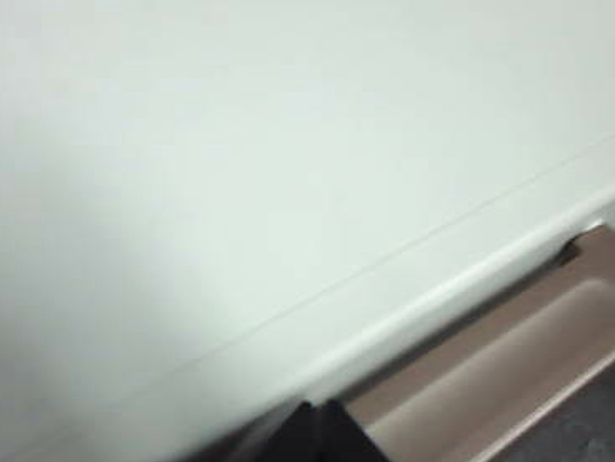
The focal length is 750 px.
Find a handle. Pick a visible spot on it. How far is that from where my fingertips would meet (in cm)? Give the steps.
Where the fingertips would meet: at (327, 421), depth ≈ 12.3 cm
Handle: at (534, 356), depth ≈ 15.4 cm
Forward = object depth − fingertip depth = 15.4 − 12.3 = 3.1 cm
Right of the fingertips ≈ 4.2 cm
Down from the fingertips ≈ -0.6 cm
Straight-line distance = √(forward² + right² + down²) = √(3.1² + 4.2² + (-0.6)²) = 5.3 cm
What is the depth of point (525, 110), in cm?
17.9
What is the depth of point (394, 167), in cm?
15.9
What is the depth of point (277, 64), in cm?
17.4
